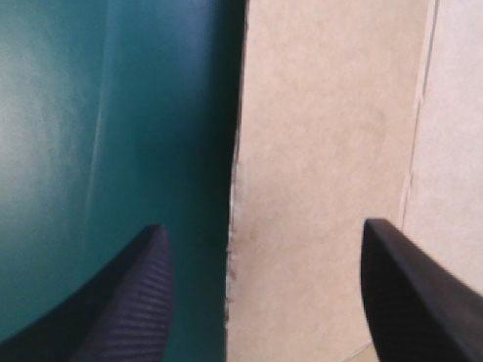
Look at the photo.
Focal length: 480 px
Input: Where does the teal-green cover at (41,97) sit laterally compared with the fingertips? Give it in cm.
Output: 8.2 cm left
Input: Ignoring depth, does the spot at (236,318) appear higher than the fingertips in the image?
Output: no
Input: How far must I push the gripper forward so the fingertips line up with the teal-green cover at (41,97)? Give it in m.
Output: 0.071 m
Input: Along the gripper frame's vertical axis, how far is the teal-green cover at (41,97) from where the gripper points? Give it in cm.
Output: 2.1 cm up
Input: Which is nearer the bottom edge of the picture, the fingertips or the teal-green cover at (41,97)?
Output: the fingertips
